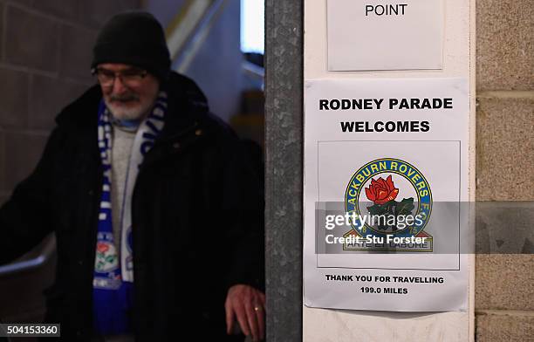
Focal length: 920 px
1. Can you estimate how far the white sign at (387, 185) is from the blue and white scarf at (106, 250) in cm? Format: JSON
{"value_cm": 90}
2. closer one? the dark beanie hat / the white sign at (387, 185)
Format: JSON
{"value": "white sign"}
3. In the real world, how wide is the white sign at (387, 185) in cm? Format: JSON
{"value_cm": 23}
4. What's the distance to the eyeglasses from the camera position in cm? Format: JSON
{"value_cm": 217}
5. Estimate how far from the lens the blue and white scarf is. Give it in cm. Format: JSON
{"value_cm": 205}
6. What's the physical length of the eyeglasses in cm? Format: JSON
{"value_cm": 13}
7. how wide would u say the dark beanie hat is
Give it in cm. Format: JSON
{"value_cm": 17}
